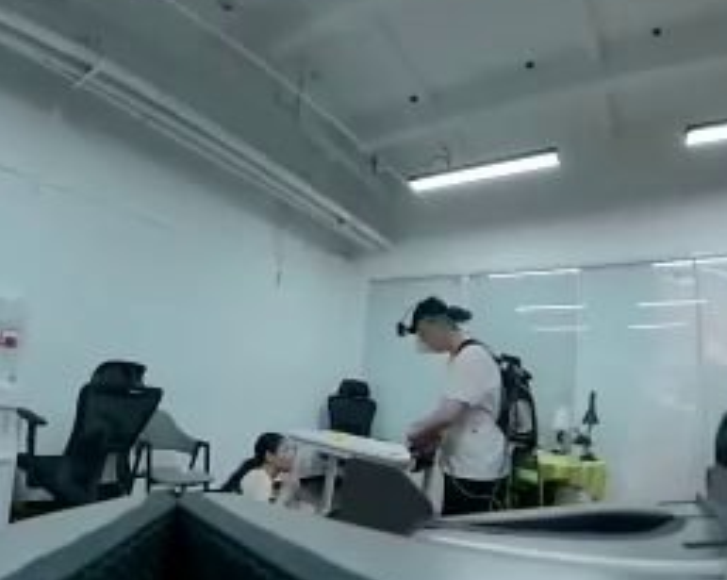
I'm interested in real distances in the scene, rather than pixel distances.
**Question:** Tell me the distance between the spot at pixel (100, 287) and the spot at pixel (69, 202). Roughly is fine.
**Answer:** ~69 cm

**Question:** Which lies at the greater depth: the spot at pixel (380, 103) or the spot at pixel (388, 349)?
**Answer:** the spot at pixel (388, 349)

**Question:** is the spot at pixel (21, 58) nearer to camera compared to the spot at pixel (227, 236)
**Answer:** yes

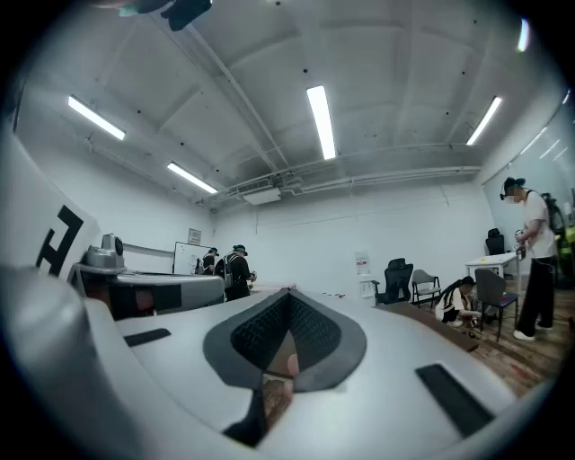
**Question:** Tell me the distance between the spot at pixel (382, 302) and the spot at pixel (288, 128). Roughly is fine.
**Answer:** ~398 cm

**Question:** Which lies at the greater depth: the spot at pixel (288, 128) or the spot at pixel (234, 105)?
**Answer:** the spot at pixel (288, 128)

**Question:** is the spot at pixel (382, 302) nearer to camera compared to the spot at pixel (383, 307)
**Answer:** no

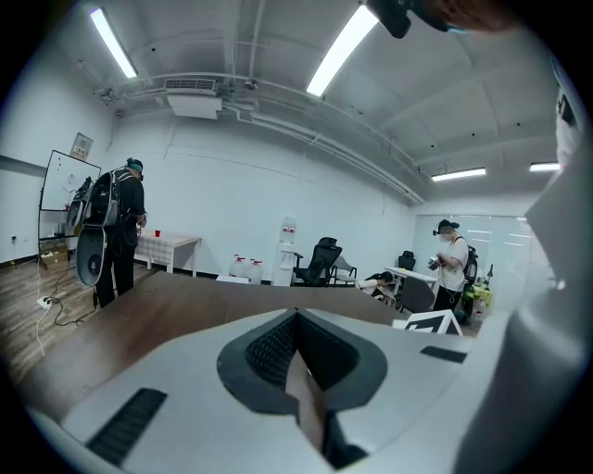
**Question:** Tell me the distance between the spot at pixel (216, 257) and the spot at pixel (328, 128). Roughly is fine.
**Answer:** ~375 cm

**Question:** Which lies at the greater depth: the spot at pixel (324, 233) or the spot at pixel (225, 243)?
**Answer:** the spot at pixel (324, 233)

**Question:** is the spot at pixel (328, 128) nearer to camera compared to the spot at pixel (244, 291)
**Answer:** no

